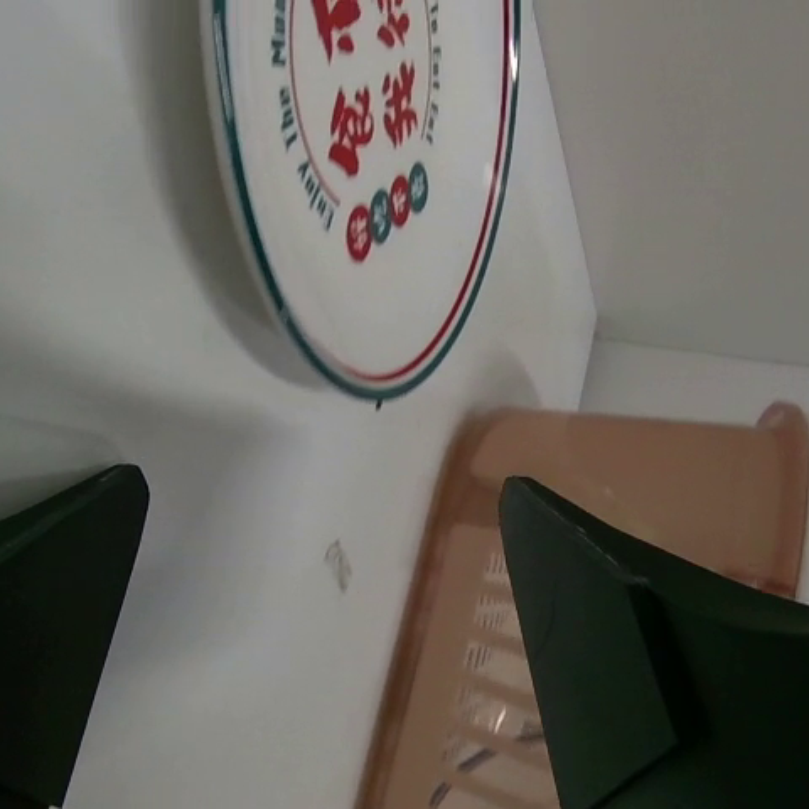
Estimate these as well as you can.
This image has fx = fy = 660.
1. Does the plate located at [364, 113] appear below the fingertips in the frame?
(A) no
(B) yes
(A) no
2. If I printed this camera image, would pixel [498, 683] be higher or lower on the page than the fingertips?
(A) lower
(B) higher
(A) lower
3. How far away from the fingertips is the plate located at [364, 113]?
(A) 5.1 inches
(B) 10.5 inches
(A) 5.1 inches
